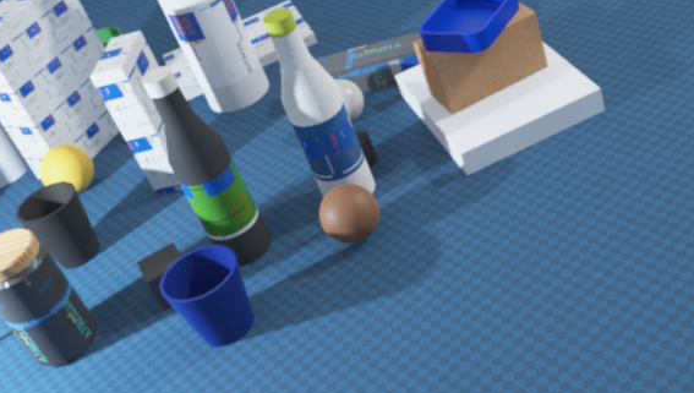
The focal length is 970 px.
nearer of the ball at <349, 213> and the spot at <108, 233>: the ball at <349, 213>
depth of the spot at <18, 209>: 1.149 meters
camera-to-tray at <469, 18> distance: 1.110 meters
